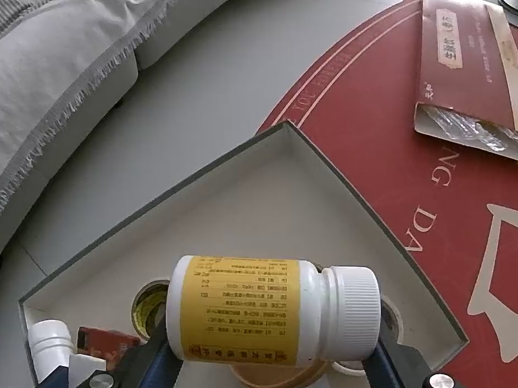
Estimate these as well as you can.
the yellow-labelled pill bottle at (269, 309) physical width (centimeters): 3
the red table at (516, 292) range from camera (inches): 8
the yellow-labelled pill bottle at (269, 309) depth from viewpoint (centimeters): 9
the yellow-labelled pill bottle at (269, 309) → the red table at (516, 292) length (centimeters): 22
